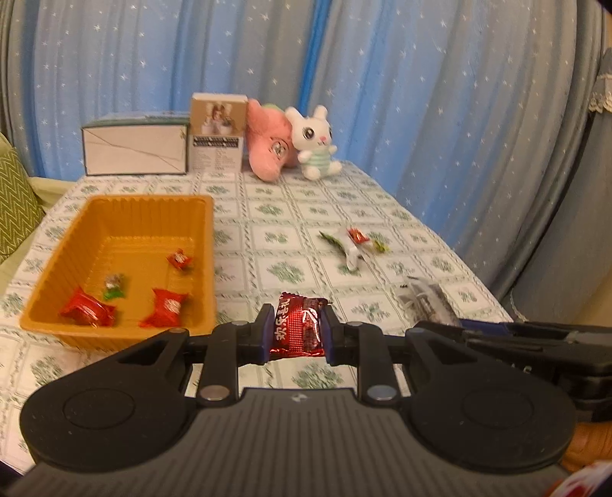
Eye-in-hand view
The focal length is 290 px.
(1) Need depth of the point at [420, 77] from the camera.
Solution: About 80.4 centimeters.
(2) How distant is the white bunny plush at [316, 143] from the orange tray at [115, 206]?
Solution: 47.6 centimeters or so.
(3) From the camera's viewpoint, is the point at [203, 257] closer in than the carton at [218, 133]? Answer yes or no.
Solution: Yes.
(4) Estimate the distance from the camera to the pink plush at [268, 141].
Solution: 67.4 centimeters or so.
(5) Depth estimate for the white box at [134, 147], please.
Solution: Roughly 56.3 centimeters.
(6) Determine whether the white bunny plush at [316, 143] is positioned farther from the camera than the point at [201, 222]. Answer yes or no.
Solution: Yes.
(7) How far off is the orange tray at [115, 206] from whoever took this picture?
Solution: The orange tray at [115, 206] sits about 38.6 centimeters away.
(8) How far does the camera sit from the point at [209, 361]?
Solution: I'd say 7.3 centimeters.
